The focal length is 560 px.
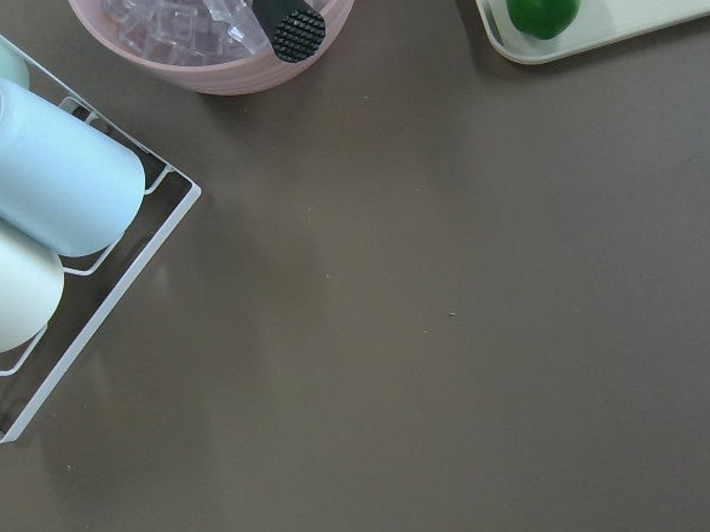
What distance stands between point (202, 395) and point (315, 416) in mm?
81

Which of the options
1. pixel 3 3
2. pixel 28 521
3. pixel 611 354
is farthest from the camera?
pixel 3 3

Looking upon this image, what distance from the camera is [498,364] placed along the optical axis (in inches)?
14.84

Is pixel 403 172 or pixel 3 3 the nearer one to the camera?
pixel 403 172

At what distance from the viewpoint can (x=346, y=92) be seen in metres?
0.428

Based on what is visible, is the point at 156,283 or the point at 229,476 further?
the point at 156,283

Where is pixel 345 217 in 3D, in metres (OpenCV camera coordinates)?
(-0.007, -0.036, 0.410)

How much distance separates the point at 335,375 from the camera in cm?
38.8

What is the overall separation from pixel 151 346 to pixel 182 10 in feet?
0.776

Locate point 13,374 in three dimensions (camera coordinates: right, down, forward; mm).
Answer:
(-248, 79, 412)

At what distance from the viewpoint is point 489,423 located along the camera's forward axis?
37.0cm

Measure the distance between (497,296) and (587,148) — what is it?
0.126m

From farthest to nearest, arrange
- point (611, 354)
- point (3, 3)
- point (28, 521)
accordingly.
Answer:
1. point (3, 3)
2. point (28, 521)
3. point (611, 354)

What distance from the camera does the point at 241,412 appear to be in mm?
391

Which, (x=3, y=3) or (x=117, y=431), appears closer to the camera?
(x=117, y=431)

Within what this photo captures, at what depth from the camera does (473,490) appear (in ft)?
1.193

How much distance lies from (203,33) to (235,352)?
222 millimetres

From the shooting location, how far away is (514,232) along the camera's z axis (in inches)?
15.48

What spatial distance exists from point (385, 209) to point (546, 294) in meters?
0.127

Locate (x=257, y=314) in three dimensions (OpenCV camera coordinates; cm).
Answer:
(-7.0, 3.5, 40.3)

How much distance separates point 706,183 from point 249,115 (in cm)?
33.3

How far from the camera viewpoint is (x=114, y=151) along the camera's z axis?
0.323 meters

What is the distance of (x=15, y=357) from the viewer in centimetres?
41.2
